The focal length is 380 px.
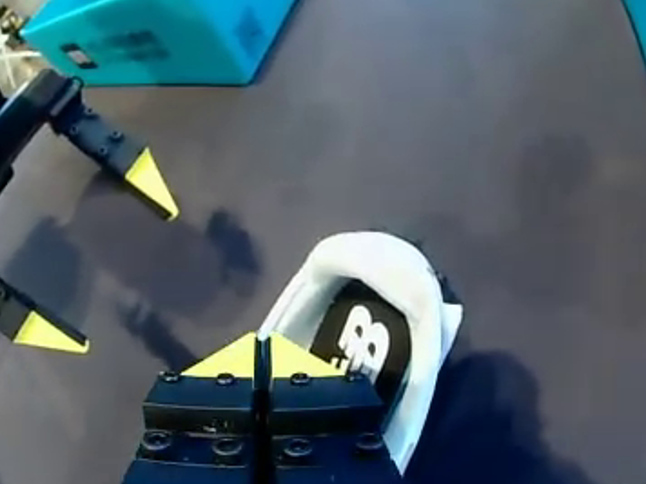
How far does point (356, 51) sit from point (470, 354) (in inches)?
11.30

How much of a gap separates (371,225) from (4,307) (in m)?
0.239

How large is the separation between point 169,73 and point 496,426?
0.456 m

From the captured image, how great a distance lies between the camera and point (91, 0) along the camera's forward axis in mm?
452

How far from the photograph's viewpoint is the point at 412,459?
21.3 cm

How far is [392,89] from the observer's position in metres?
0.312

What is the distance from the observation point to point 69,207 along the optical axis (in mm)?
384

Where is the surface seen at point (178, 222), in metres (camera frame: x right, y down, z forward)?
(-0.129, -0.017, 0.327)

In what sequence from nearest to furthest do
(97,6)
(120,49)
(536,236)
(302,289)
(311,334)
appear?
(302,289)
(311,334)
(536,236)
(97,6)
(120,49)

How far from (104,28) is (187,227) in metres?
0.249

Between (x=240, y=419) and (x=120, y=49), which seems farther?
(x=120, y=49)

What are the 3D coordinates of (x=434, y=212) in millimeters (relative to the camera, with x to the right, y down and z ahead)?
(80, -19, 266)

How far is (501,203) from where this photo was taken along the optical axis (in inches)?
9.99

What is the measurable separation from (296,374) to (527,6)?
411 millimetres

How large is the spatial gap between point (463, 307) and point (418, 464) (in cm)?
10.7

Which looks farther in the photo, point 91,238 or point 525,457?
point 91,238

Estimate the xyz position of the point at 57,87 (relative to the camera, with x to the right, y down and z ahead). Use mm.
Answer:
(-136, -78, 150)

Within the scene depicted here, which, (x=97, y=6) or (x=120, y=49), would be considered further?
(x=120, y=49)

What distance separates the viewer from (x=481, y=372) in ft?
0.725

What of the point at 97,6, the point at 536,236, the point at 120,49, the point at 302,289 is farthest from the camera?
the point at 120,49

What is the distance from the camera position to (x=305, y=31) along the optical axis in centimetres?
37.1

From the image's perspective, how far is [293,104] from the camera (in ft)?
1.109

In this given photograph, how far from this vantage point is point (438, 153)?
28.1 centimetres
